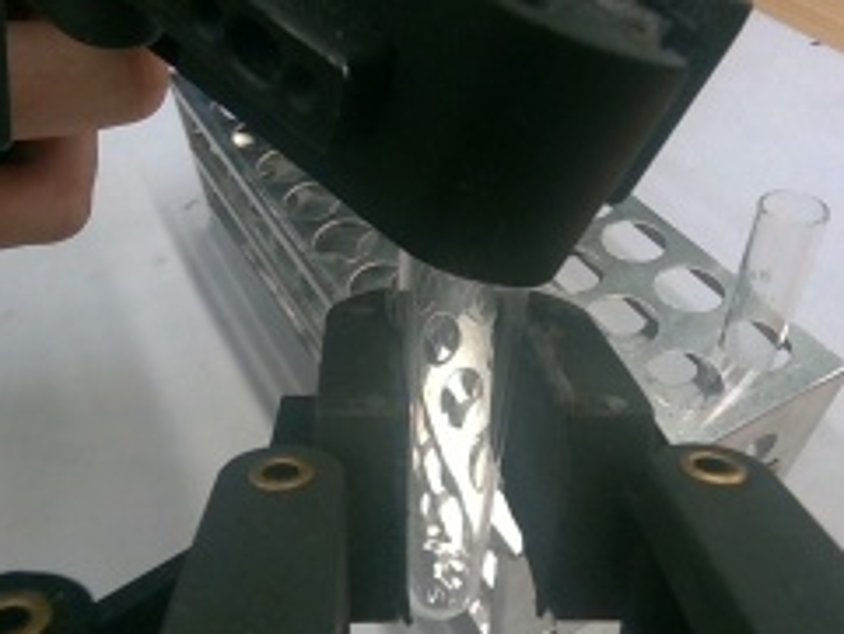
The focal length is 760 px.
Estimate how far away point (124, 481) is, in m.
0.263
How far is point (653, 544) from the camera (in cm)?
7.1
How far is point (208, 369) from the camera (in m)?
0.295
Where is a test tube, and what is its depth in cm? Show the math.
Location: (789, 222)
Edge pixels: (735, 386), (799, 193)
Size in the image = √((799 − 735)² + (386 − 193)²) = 203 px
Physical size ≈ 4.7 cm
Distance = focal length × physical size ÷ size in the image = 760 × 4.7 ÷ 203 = 17.6 cm
